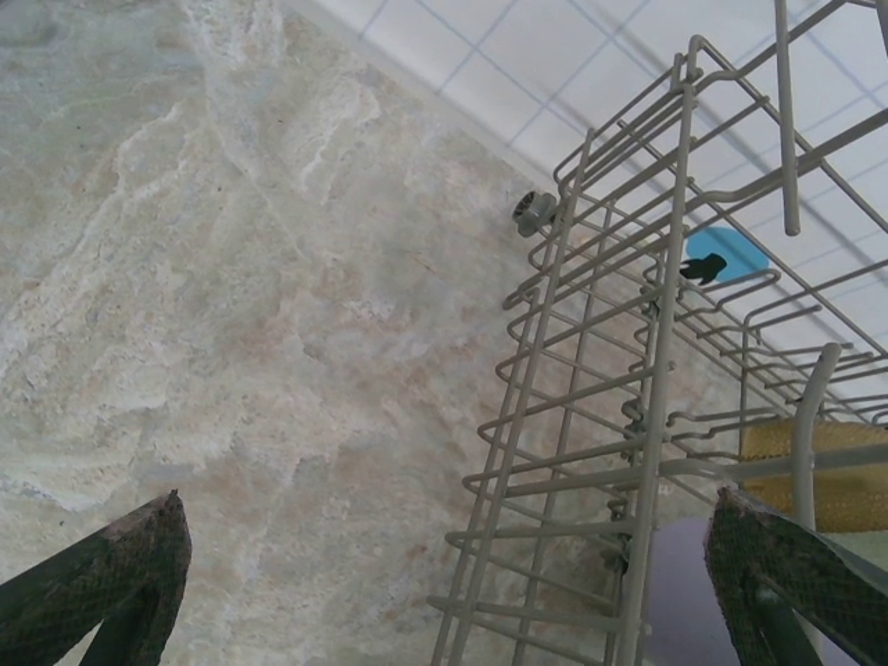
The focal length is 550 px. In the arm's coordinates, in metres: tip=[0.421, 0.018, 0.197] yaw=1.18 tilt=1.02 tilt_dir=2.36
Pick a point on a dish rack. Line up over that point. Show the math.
Dish rack: pixel (633, 426)
Where the gripper would land: (228, 559)
Offset right in the image ≈ 0.233 m
Offset up in the image ≈ 0.082 m
Image right, in the arm's axes = (cos(yaw), sin(yaw)) = (cos(1.18), sin(1.18)) = (0.381, 0.925)
Image up, in the arm's axes = (-sin(yaw), cos(yaw)) = (-0.925, 0.381)
Move = offset right × image right + offset up × image up = 0.233 × (0.381, 0.925) + 0.082 × (-0.925, 0.381) = (0.013, 0.247) m
New position = tip + move = (0.421, 0.018) + (0.013, 0.247) = (0.434, 0.265) m
Length of the move = √(0.013² + 0.247²) = 0.247 m
Lined up to begin with (within 0.02 m)? 0.247 ≥ 0.02, so no
